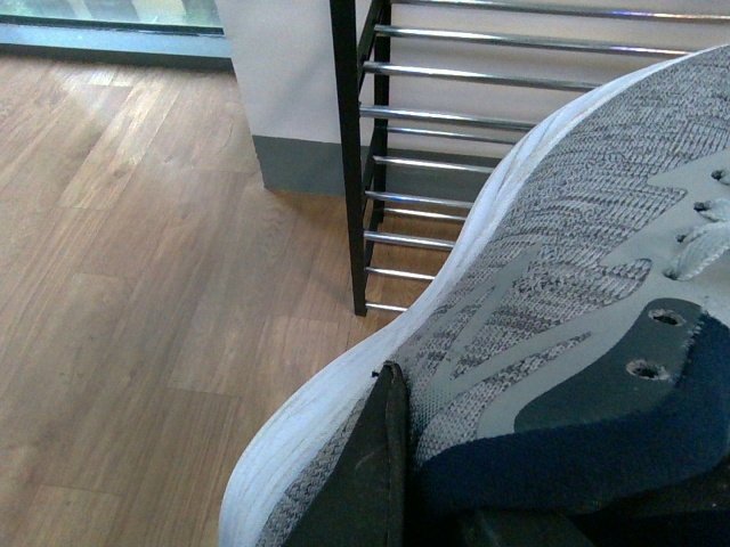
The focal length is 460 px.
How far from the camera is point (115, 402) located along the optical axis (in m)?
0.605

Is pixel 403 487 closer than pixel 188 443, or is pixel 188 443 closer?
pixel 403 487

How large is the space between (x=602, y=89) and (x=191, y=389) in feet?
1.953

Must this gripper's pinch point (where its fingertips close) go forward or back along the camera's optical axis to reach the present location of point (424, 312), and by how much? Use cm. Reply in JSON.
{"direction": "forward", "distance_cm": 4.7}

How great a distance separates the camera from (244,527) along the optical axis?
11.4cm

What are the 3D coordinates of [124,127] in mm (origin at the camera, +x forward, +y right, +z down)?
(940, -499, -318)

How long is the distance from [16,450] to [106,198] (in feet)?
1.459

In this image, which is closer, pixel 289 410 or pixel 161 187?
pixel 289 410

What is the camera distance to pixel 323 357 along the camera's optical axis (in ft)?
2.089

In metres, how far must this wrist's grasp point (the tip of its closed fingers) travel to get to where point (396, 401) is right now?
0.020

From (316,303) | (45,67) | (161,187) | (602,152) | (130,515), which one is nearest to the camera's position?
(602,152)

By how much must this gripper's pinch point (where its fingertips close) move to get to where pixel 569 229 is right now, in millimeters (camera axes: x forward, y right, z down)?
(2, 38, -33)

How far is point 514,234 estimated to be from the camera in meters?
0.119

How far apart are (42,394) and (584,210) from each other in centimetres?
72.3

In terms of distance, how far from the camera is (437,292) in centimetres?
15.1

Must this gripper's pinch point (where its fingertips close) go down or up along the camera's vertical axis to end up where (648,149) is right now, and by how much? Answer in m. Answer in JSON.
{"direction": "up", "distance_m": 0.056}

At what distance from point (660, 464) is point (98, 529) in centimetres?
63.4

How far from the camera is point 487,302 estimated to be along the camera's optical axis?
0.096m

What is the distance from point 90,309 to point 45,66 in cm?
74.4

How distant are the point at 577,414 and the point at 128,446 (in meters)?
0.637

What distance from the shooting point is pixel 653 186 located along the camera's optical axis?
10.7 cm

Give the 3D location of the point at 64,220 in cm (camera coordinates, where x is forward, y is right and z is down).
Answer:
(79.7, -53.0, -10.4)

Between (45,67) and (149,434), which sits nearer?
(149,434)

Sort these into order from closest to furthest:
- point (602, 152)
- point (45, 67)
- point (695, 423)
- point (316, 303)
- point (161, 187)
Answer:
point (695, 423) → point (602, 152) → point (316, 303) → point (161, 187) → point (45, 67)

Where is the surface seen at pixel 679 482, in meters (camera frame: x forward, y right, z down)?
(0.062, 0.044, 0.028)

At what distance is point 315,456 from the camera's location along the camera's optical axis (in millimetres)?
103

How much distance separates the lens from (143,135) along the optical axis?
3.036 ft
